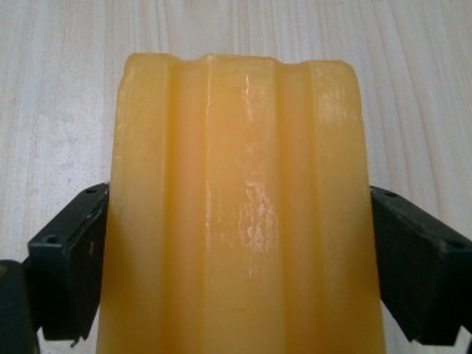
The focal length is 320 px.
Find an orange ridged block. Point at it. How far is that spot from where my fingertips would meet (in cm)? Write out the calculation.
Where the fingertips would meet: pixel (228, 195), depth ≈ 11.2 cm
Orange ridged block: pixel (241, 267), depth ≈ 7.4 cm
Forward = object depth - fingertip depth = 7.4 - 11.2 = -3.8 cm
Right of the fingertips ≈ 0.0 cm
Down from the fingertips ≈ 1.4 cm
Total distance = √(forward² + right² + down²) = √((-3.8)² + 0.0² + 1.4²) = 4.0 cm
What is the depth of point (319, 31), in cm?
19.8
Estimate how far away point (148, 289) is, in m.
0.075
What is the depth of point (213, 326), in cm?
7.1
